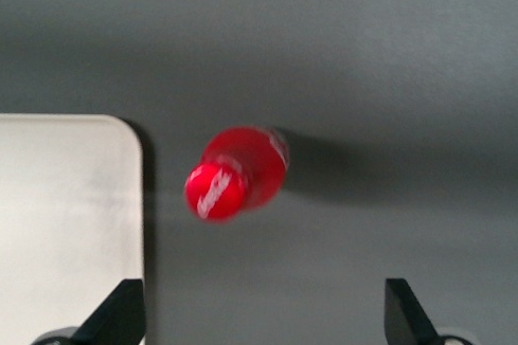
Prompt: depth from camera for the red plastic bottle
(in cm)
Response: About 20.6 centimeters.

